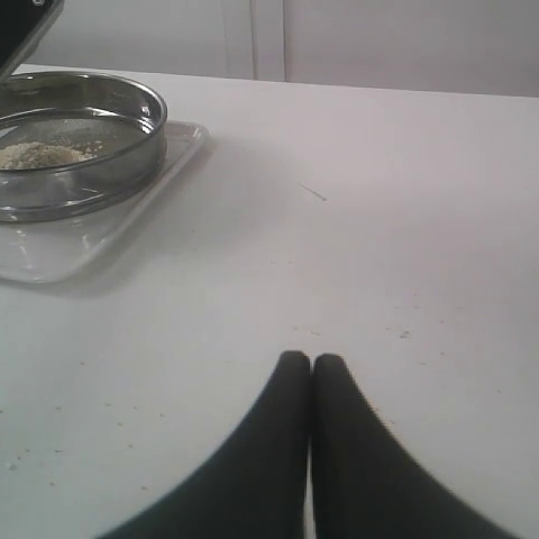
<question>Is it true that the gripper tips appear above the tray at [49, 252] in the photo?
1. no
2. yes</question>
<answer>1.</answer>
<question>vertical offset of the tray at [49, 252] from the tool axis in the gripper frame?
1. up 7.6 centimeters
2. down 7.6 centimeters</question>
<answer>2.</answer>
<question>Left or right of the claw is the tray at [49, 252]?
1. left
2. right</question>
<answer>1.</answer>
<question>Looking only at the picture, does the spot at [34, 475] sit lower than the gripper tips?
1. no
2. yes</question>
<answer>2.</answer>
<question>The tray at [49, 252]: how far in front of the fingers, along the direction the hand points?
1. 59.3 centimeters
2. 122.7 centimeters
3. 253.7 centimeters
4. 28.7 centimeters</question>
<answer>4.</answer>
